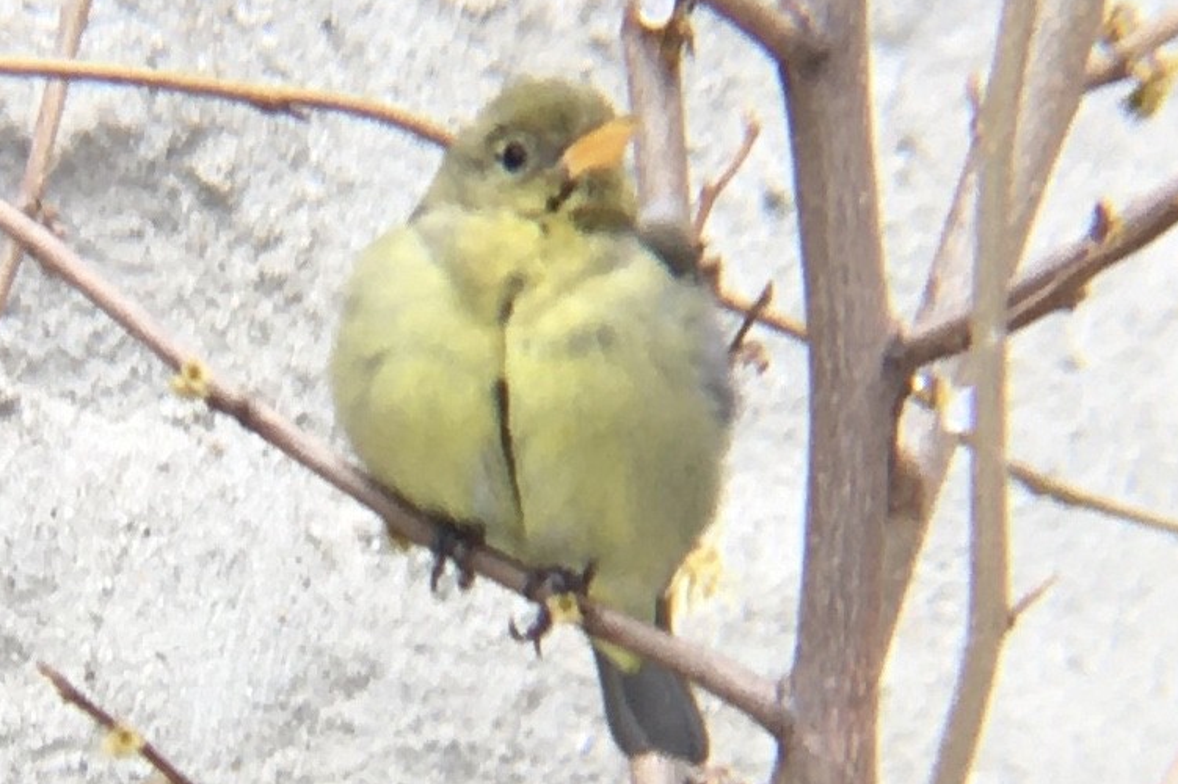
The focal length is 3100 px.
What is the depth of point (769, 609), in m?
0.77
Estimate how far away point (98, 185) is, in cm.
74.9
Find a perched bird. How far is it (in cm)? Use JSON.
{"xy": [548, 375], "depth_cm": 59.7}
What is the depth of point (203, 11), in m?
0.76
